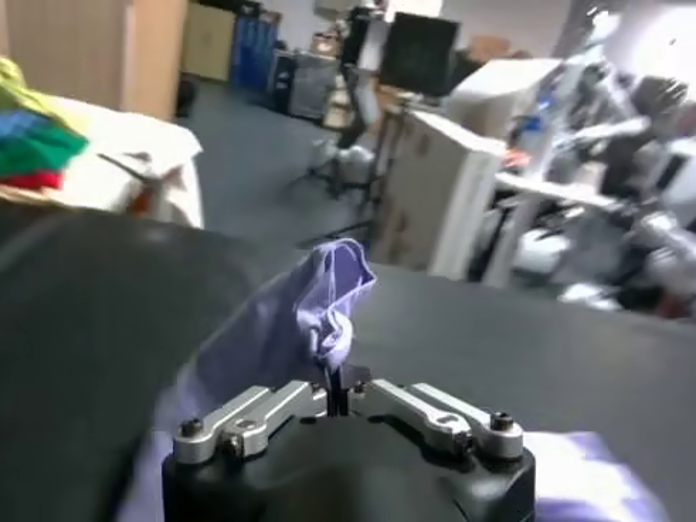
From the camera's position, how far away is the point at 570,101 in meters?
2.756

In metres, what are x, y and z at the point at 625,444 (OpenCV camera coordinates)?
(0.260, 0.172, 0.453)

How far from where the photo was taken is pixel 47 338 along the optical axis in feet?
1.228

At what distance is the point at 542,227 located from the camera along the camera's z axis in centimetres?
239.8

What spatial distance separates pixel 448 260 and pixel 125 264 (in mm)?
1100

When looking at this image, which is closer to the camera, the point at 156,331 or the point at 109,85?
the point at 156,331

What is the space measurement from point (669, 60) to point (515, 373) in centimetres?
723.0

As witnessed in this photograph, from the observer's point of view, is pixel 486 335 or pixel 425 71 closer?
pixel 486 335

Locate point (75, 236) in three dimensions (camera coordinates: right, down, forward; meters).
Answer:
(-0.325, -0.029, 0.530)

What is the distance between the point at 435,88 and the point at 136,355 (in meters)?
1.997

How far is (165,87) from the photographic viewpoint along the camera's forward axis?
2.246m

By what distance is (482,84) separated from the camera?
2.760 meters

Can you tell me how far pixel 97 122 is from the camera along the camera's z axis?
947 mm

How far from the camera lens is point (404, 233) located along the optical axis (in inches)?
68.49

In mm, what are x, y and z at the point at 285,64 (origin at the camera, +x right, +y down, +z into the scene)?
(-881, -2737, 6451)

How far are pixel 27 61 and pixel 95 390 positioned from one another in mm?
2063

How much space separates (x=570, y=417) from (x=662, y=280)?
186.2 centimetres

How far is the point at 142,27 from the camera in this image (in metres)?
1.875

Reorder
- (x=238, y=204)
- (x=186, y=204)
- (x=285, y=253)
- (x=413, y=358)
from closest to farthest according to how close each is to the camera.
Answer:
(x=413, y=358), (x=285, y=253), (x=186, y=204), (x=238, y=204)

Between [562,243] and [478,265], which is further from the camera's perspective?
[562,243]

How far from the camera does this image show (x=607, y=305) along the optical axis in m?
2.174

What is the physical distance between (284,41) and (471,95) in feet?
15.931

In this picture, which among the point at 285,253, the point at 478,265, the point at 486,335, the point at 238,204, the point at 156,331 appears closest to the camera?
the point at 156,331
